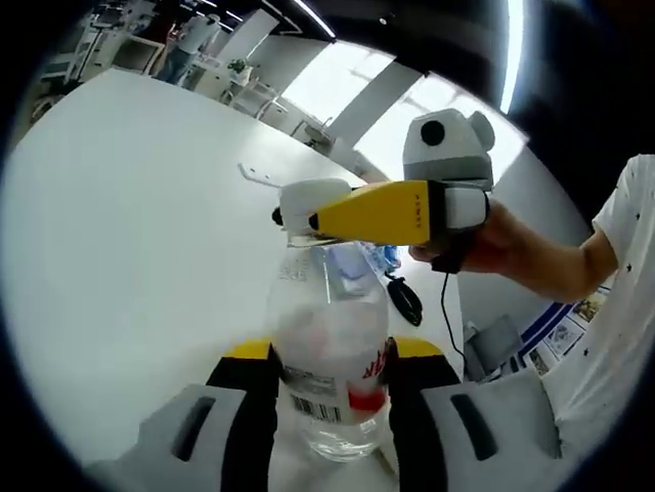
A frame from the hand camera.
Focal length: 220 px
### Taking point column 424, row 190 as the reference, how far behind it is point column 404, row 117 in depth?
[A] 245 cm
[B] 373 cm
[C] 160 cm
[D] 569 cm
A

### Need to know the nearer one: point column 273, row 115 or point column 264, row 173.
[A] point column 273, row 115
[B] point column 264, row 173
B

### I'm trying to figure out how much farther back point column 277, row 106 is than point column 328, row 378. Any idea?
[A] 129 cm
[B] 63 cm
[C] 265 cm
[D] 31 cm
C

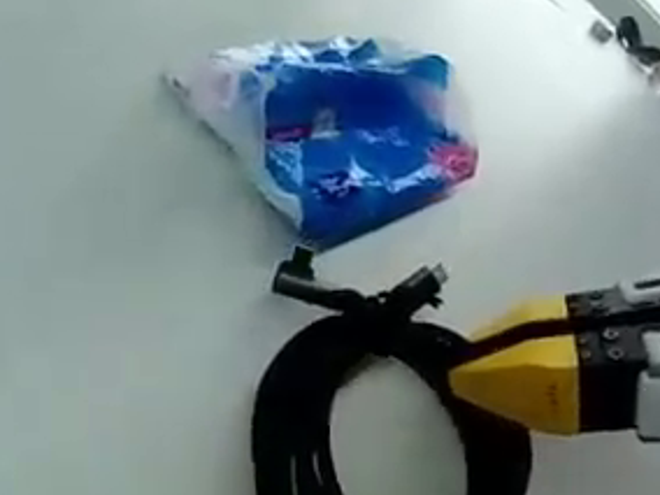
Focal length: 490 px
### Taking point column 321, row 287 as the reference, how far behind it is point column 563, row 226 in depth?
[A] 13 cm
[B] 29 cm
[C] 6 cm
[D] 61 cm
A

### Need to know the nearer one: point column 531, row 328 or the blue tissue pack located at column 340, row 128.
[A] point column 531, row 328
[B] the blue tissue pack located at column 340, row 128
A

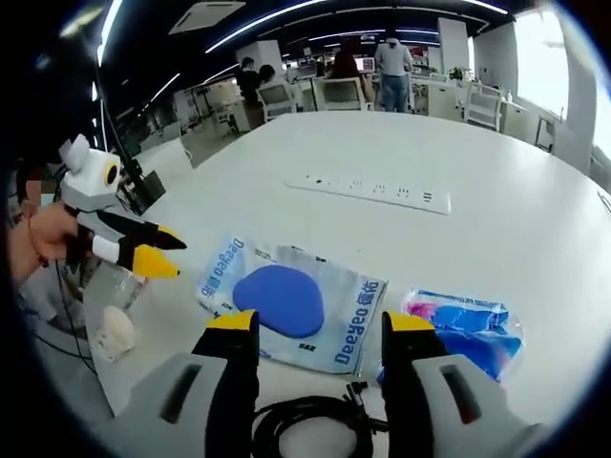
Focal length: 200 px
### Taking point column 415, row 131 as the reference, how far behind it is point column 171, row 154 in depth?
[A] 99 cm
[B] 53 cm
A

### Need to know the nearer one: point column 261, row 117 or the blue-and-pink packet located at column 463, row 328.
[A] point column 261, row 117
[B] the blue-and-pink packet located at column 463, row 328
B

